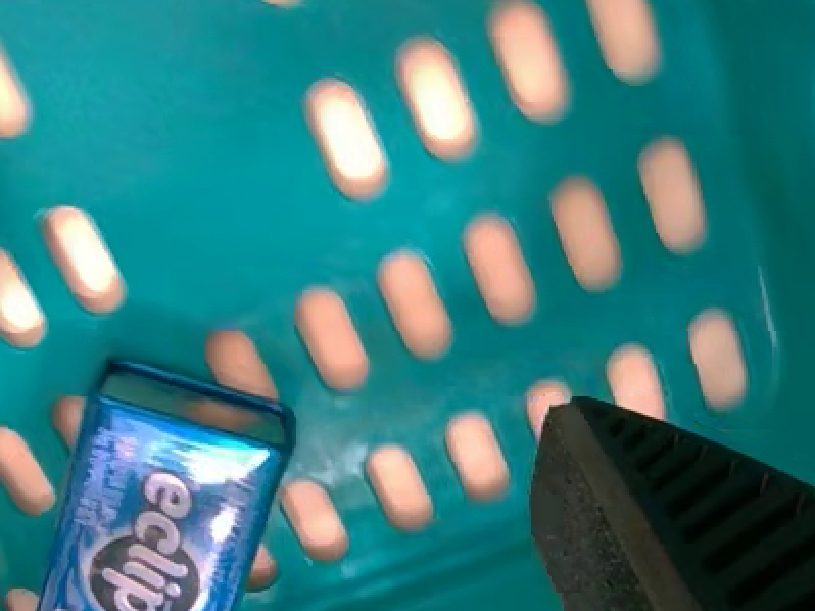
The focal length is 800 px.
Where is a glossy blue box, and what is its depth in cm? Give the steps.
Position in the image: (176, 464)
Endpoints: (58, 533), (243, 586)
Apparent size = √((243 − 58)² + (586 − 533)²) = 192 px
True size ≈ 3.9 cm
Distance = focal length × true size / apparent size = 800 × 3.9 / 192 = 16.2 cm
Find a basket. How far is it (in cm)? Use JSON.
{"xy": [417, 158], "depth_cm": 15.1}
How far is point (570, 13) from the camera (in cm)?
14.2
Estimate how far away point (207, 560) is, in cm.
16.1
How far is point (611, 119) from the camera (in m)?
0.15
